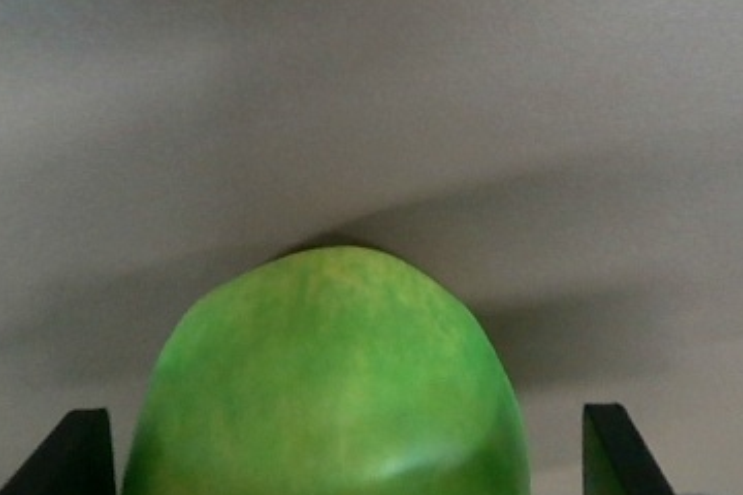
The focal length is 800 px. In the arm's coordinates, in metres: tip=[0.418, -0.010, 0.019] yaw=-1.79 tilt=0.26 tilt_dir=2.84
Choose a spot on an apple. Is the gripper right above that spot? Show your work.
Apple: at (325, 448)
Going straight down, the gripper lands at: (348, 421)
Offset right in the image ≈ 0.000 m
Offset up in the image ≈ 0.020 m, after correcting for the viewing angle (in raw pixels, the point is below the landing spot)
Image right, in the arm's axes = (cos(yaw), sin(yaw)) = (cos(-1.79), sin(-1.79)) = (-0.217, -0.976)
Image up, in the arm's axes = (-sin(yaw), cos(yaw)) = (0.976, -0.217)
Move = offset right * image right + offset up * image up = 0.000 * (-0.217, -0.976) + 0.020 * (0.976, -0.217) = (0.020, -0.004) m
New position = tip + move = (0.418, -0.010) + (0.020, -0.004) = (0.438, -0.014) m
Distance to move = sqrt(0.020^2 + (-0.004)^2) = 0.02040 m
Lined up (within 0.02 m)? 0.02040 >= 0.02, so no
